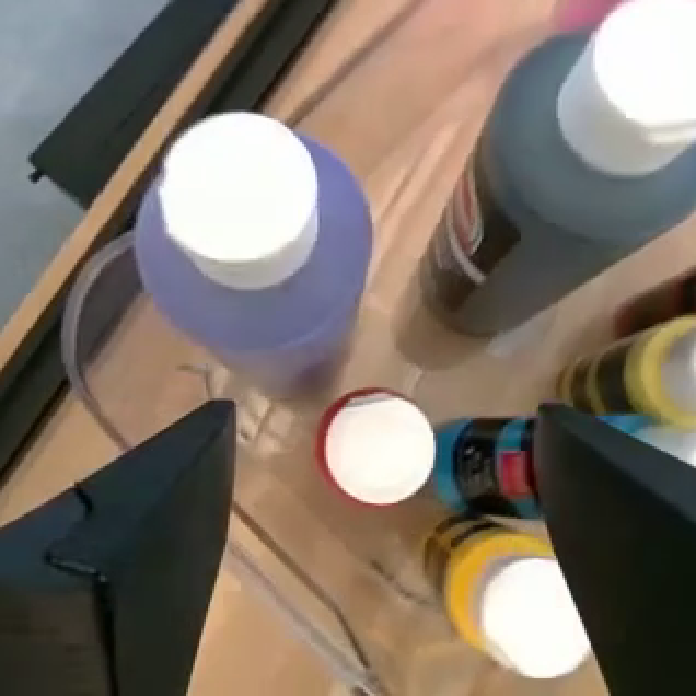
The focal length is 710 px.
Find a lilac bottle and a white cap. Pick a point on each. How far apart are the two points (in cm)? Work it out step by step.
Lilac bottle: pixel (254, 233), depth ≈ 11.7 cm
White cap: pixel (235, 191), depth ≈ 11.8 cm
Difference across the image ≈ 0.8 cm
Depth difference = 11.8 − 11.7 = 0.1 cm
Total distance = √(difference across the image² + depth difference²) = √(0.8² + 0.1²) = 0.8 cm
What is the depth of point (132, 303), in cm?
28.4
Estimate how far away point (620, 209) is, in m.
0.145
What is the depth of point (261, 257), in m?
0.118
